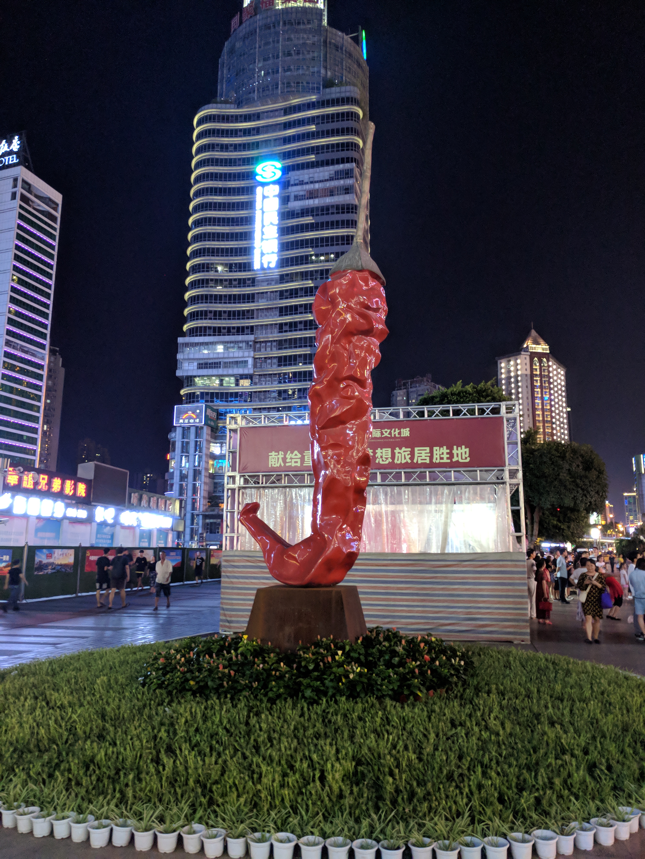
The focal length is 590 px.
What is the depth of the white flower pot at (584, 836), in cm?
305.9
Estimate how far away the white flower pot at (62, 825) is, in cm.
319.7
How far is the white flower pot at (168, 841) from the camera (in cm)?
301.2
